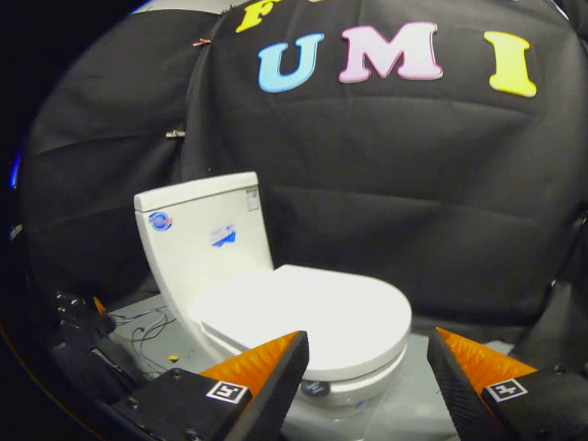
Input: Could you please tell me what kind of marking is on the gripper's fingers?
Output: Black and white square tags
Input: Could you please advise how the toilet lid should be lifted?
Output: Gently, by its front edge
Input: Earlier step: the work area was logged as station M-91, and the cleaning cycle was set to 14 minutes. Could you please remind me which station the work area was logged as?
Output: Station M-91
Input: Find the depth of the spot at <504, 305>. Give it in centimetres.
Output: 56.2
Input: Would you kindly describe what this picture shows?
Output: A white toilet with its lid closed stands in front of a black cloth backdrop with colourful letters on it, with a gripper's black and orange fingers in the foreground.
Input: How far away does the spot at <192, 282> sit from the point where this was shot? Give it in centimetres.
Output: 51.7
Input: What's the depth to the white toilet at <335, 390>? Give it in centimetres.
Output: 27.1
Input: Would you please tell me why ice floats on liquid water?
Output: Ice floats because it is less dense than liquid water.
